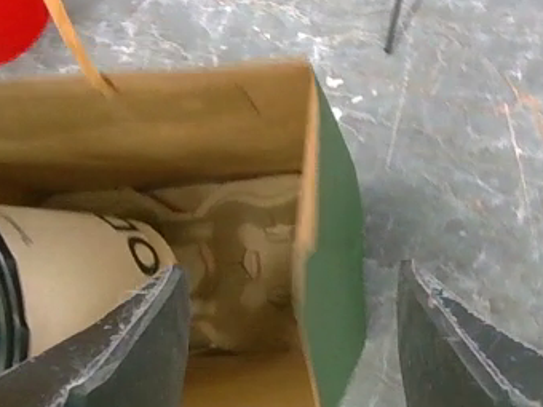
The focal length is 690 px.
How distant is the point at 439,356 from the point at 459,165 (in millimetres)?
378

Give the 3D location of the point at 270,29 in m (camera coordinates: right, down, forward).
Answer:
(0.000, -0.132, 0.524)

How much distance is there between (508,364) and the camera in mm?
90

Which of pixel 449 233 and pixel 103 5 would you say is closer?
pixel 449 233

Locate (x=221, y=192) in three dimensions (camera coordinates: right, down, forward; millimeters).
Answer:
(-31, -7, 436)

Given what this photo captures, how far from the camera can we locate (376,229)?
46.3cm

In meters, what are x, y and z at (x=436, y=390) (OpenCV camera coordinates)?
(0.026, 0.029, 0.107)

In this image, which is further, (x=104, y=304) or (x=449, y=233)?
(x=449, y=233)

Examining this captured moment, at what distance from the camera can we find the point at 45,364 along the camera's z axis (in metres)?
0.094

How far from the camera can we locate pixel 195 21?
1.768 feet

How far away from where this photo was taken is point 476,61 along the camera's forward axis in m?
0.485

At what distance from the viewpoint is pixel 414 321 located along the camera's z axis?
0.127 meters

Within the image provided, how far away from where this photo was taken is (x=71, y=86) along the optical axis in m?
0.220

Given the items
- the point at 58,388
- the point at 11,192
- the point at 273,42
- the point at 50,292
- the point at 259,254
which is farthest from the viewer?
the point at 273,42

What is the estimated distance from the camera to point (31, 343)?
0.221 m

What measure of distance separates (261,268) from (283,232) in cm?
2.7

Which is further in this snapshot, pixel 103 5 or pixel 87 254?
pixel 103 5

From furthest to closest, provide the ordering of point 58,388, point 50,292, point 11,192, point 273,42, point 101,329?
point 273,42
point 11,192
point 50,292
point 101,329
point 58,388

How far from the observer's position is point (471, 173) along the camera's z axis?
1.516ft

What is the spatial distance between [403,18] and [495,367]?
17.73 inches

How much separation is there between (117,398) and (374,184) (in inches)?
15.47

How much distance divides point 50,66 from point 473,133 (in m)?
0.331

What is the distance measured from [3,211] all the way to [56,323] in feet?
0.145
